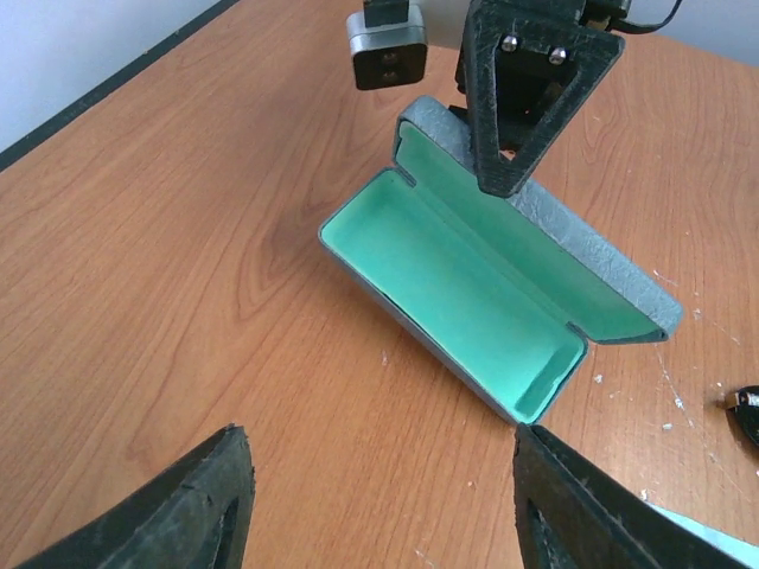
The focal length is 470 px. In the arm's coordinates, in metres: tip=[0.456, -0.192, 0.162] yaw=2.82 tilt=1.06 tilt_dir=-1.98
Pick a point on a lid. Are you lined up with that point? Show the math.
Lid: at (502, 283)
Where the gripper would land if it went straight down: (337, 546)
Gap right in the image ≈ 0.091 m
Gap up in the image ≈ 0.139 m
Image right, in the arm's axes = (cos(yaw), sin(yaw)) = (cos(2.82), sin(2.82)) = (-0.949, 0.316)
Image up, in the arm's axes = (-sin(yaw), cos(yaw)) = (-0.316, -0.949)
Move = gap right × image right + gap up × image up = 0.091 × (-0.949, 0.316) + 0.139 × (-0.316, -0.949) = (-0.130, -0.103) m
Goal = tip + move = (0.456, -0.192) + (-0.130, -0.103) = (0.326, -0.295) m
Distance to move = √((-0.130)² + (-0.103)²) = 0.166 m
Lined up (within 0.02 m)? 0.166 ≥ 0.02, so no
